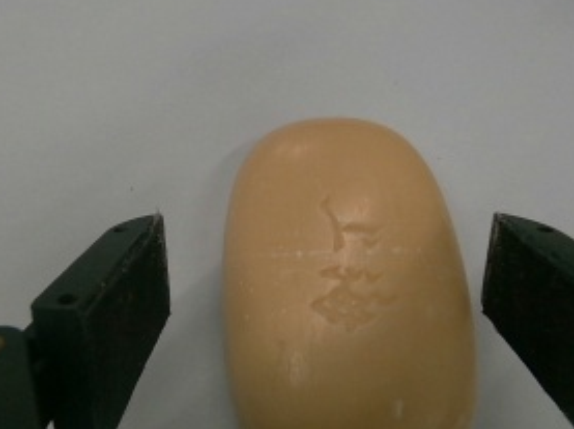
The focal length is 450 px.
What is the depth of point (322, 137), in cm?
11.8
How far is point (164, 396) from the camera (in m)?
0.112
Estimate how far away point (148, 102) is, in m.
0.150
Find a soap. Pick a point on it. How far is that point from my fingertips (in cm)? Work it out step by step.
Where the fingertips would meet: at (318, 245), depth ≈ 11.4 cm
Soap: at (351, 340), depth ≈ 9.4 cm
Ahead = object depth - fingertip depth = 9.4 - 11.4 = -2.0 cm
Right of the fingertips ≈ 0.5 cm
Down from the fingertips ≈ 1.9 cm
Distance = sqrt(ahead^2 + right^2 + down^2) = sqrt((-2.0)^2 + 0.5^2 + 1.9^2) = 2.8 cm
